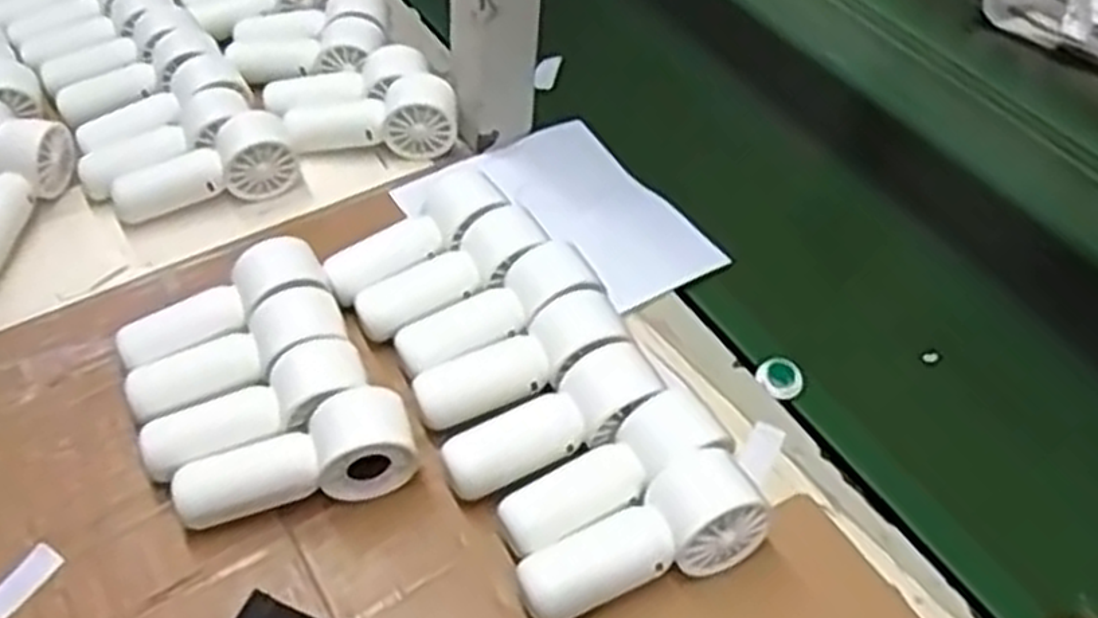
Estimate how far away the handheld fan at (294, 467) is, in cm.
47.7
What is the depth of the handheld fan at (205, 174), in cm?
62.4
